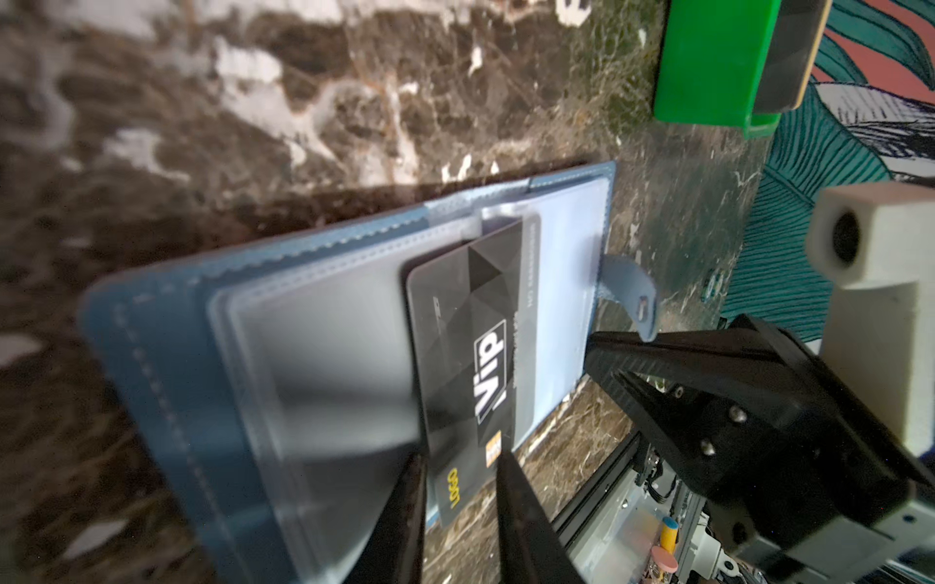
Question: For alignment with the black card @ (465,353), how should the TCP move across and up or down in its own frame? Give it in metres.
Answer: 0.003 m to the right / 0.028 m up

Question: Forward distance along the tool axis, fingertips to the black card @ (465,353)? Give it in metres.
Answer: 0.014 m

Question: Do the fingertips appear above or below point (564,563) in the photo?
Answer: above

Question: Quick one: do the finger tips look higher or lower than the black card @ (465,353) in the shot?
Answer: lower

